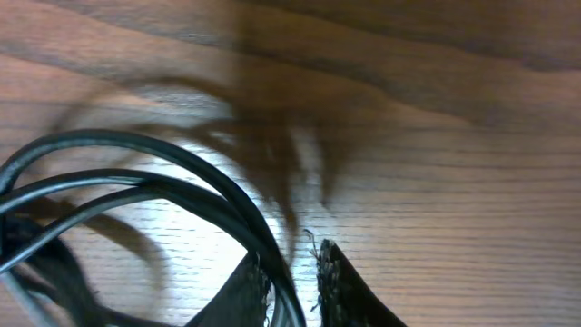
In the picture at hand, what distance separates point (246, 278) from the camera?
0.076m

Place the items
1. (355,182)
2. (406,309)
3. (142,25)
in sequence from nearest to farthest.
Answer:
(142,25)
(355,182)
(406,309)

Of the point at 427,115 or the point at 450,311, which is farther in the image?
the point at 450,311

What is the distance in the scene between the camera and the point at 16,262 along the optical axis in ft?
0.359

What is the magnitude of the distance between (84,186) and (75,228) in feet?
0.075

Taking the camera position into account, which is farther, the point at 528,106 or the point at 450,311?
the point at 450,311

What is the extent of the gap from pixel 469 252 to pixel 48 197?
6.51 inches

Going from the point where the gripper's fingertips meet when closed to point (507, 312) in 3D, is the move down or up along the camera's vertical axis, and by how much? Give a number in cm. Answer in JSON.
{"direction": "down", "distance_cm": 3.5}

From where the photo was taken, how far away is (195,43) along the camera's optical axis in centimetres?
9.1

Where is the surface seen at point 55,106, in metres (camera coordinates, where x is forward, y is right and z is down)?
(0.097, -0.077, -0.018)

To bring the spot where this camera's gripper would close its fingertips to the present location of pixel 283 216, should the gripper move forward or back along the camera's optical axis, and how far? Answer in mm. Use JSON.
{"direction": "forward", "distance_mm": 19}

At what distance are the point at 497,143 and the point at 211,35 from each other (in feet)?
0.347

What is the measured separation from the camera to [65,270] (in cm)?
11.6

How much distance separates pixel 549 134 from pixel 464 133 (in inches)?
1.23

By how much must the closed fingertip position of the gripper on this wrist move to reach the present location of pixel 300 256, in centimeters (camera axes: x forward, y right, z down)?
(2.6, 0.6, 0.4)

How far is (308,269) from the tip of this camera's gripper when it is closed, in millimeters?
31

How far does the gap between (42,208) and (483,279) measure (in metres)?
0.180

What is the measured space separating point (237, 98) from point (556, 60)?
4.15 inches

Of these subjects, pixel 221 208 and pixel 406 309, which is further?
pixel 406 309

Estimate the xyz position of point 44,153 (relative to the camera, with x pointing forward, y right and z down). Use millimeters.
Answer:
(101, -84, -3)

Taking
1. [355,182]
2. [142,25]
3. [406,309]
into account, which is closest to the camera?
[142,25]

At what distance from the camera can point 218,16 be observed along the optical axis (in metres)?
0.089

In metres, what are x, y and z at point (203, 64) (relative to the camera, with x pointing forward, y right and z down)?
(0.094, -0.027, -0.031)

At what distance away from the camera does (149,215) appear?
0.369ft

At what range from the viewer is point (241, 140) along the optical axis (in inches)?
4.05

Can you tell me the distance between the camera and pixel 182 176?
10.3cm

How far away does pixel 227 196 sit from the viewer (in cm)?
9.8
